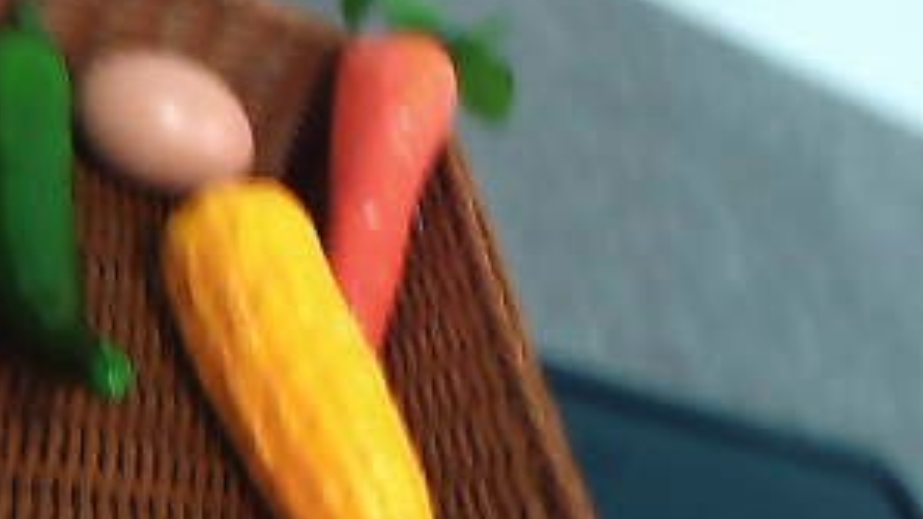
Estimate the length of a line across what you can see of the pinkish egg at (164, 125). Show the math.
Physical span ≈ 4.4 cm
Opposite edges: (164, 51), (164, 191)
Span in the image = 191 - 51 = 140 px
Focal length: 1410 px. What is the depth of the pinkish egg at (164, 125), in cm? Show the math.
Distance = focal length · physical span / span in the image = 1410 · 4.4 / 140 = 44.3 cm
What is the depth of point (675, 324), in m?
0.64
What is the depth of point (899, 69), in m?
1.06
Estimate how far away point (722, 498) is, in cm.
56.2
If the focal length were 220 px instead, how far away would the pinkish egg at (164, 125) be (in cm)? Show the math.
Distance = focal length · physical span / span in the image = 220 · 4.4 / 140 = 6.9 cm
